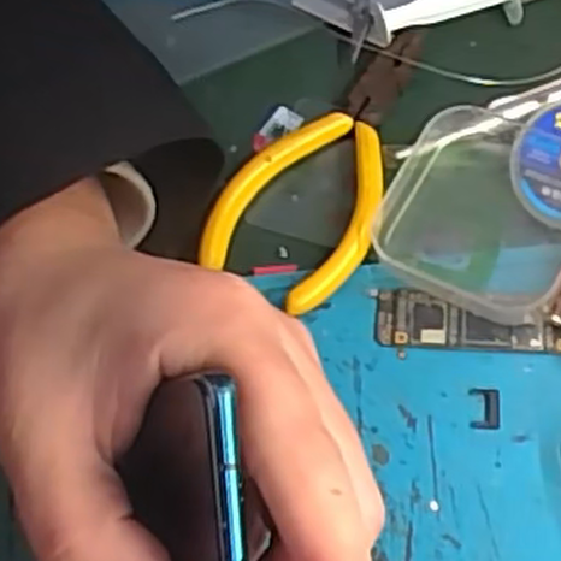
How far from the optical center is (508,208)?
30.6 cm

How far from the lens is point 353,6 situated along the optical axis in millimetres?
346

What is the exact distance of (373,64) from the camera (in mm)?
333

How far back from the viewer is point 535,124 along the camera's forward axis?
0.308 metres

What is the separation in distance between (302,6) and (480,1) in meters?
0.066

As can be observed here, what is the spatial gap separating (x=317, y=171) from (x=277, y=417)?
0.152 m

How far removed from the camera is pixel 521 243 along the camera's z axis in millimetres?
300

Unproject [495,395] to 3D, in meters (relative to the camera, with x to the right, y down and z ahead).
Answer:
(0.067, 0.036, 0.282)

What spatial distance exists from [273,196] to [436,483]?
114 millimetres

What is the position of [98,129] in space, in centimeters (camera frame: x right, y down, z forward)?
(-4.8, -4.0, 26.1)

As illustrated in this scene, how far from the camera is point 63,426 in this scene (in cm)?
21.0

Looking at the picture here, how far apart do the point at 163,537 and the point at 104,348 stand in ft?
0.143

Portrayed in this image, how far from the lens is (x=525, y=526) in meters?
0.266

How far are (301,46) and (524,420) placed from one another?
0.157 meters

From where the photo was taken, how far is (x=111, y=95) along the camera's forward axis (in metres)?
0.268

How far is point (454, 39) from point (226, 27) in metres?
0.083

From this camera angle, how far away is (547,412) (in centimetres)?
27.8

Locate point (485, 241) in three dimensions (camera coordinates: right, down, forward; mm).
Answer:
(68, -13, 302)
